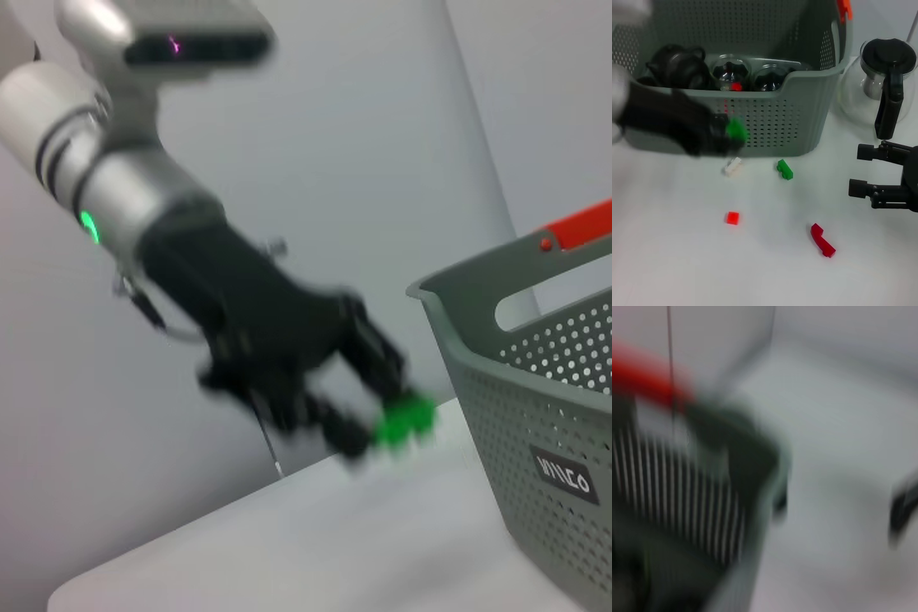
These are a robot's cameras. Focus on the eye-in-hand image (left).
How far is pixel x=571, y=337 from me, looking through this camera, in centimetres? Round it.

57

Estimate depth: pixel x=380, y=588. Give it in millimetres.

542

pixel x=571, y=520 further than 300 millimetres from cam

yes

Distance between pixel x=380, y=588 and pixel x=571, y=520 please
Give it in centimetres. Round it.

19

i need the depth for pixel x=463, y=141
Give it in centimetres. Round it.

85

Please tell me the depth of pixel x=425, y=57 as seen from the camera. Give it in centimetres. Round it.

83

